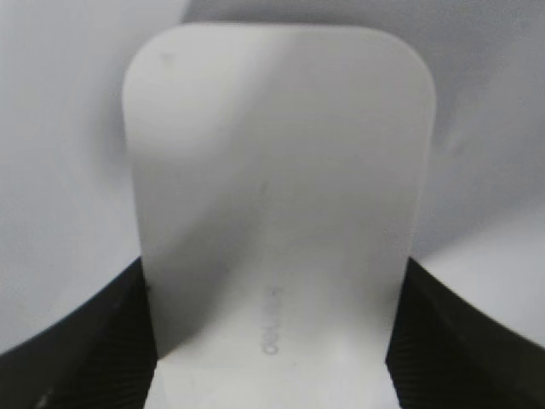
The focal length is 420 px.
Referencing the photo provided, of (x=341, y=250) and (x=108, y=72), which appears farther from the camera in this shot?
(x=108, y=72)

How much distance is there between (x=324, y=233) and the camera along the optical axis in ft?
0.31

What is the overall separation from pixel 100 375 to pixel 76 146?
78 mm

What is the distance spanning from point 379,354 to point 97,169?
0.326 feet

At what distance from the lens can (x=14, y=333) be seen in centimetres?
17.3

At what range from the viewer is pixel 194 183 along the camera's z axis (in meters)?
0.09

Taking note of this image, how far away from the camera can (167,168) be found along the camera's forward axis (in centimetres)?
8.9

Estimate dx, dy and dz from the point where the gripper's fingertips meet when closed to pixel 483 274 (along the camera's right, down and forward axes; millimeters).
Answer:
(67, 2, 12)

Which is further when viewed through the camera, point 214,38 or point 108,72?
point 108,72

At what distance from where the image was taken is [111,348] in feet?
0.26

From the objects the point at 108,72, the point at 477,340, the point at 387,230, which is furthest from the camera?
the point at 108,72

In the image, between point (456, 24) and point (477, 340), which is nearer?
point (477, 340)

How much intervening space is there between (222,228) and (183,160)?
18 millimetres

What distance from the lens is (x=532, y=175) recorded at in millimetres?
117

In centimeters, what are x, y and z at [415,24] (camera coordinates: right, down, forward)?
(3.4, -4.0, 10.2)

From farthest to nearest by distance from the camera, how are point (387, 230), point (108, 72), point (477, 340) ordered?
point (108, 72) > point (387, 230) > point (477, 340)

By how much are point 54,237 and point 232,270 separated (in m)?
0.08

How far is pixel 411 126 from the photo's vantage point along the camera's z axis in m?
0.08

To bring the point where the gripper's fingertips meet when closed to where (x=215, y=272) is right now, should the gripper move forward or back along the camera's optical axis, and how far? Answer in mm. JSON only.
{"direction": "back", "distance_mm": 22}

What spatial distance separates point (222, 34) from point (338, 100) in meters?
0.03

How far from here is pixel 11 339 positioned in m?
0.18

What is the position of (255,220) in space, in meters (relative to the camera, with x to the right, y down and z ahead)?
(-0.004, 0.007, 0.093)

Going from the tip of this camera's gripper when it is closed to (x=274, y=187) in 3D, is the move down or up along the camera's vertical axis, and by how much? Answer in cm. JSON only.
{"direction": "up", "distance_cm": 2.6}

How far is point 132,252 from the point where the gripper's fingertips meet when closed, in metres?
0.06

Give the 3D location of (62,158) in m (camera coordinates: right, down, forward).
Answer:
(-0.066, -0.009, 0.132)

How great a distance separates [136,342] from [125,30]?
7.9 centimetres

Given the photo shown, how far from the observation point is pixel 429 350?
82 mm
